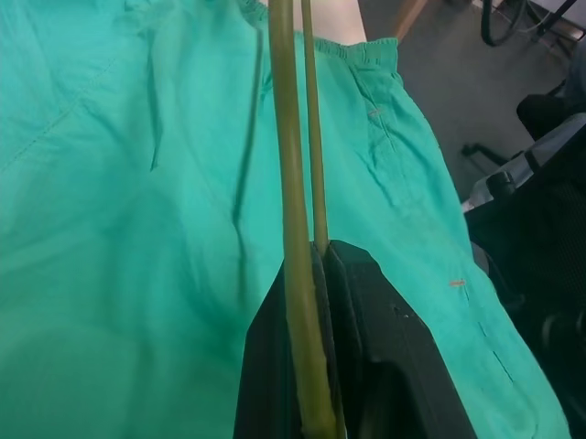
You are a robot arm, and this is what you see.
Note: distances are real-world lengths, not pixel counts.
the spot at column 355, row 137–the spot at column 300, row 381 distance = 210 mm
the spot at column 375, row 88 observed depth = 269 mm
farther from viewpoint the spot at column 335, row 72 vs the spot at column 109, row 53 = the spot at column 335, row 72
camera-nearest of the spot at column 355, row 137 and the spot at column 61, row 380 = the spot at column 61, row 380
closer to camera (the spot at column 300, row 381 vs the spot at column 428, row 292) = the spot at column 300, row 381
